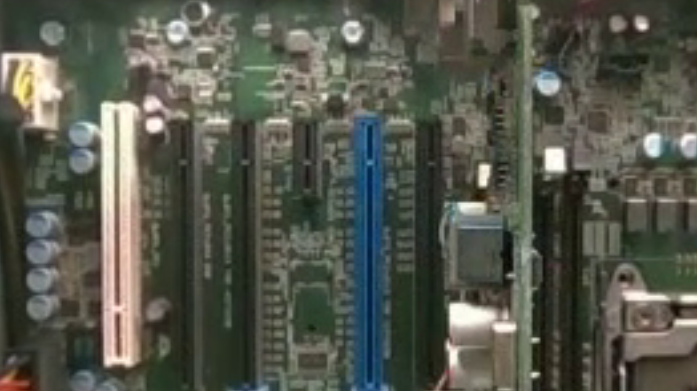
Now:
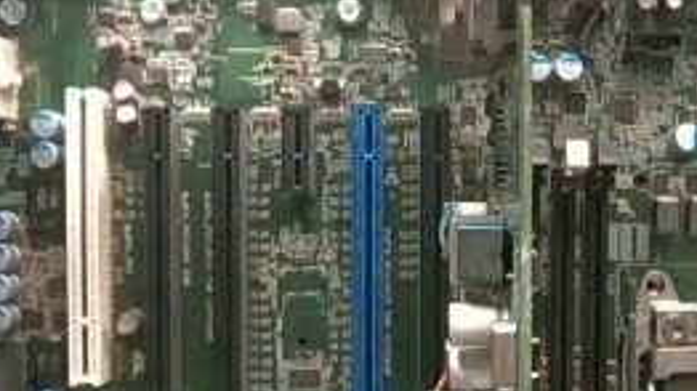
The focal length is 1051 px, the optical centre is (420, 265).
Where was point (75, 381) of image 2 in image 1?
[110, 362]
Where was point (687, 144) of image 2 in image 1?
[654, 152]
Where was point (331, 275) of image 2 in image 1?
[336, 268]
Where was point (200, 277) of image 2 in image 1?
[220, 271]
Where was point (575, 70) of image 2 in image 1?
[554, 86]
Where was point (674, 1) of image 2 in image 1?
[642, 24]
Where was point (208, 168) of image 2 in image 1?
[227, 173]
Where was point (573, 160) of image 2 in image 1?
[551, 166]
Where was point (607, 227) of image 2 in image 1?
[583, 225]
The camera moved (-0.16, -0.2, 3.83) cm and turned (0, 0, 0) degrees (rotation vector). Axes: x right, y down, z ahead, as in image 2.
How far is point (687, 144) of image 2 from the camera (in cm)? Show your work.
In image 1: (654, 152)
Lens distortion: small
Without the rotation = (654, 152) rotated by (0, 0, 0) degrees = (654, 152)
Parallax in x = 654 - 687 = -33 px
Pixels from centre = 654 - 420 = 234 px
Depth = (focal length × move right - pixels from centre × move ahead) / parallax = (1051 × (-0.16) - 234 × 3.83) / (-33) = (-168.16 - 896.22) / (-33) = -1064.38 / (-33) = 32.3 cm
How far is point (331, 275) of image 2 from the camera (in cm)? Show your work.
In image 1: (336, 268)
Lens distortion: small
Without the rotation = (336, 268) rotated by (0, 0, 0) degrees = (336, 268)
Parallax in y = 268 - 275 = -7 px, too small to triangulate
Depth ≈ 31.7 cm
